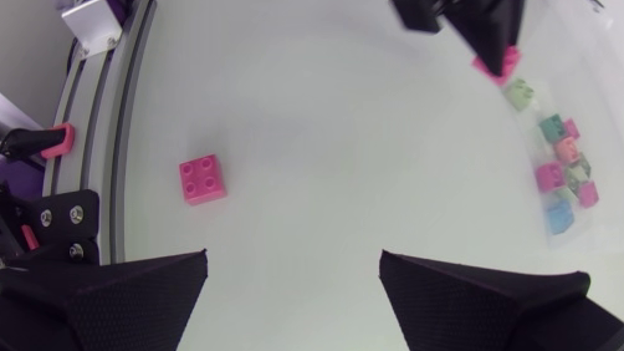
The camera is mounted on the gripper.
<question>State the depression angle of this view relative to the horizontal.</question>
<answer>71°</answer>
